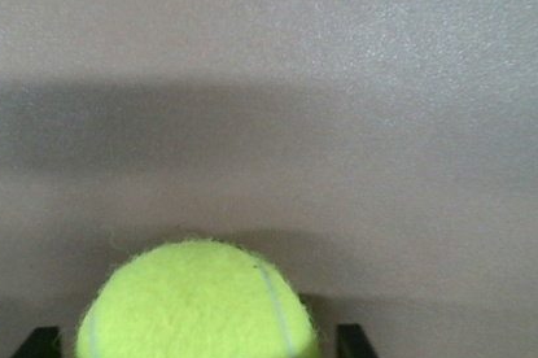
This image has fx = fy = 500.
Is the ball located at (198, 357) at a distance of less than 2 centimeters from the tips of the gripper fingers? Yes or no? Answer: no
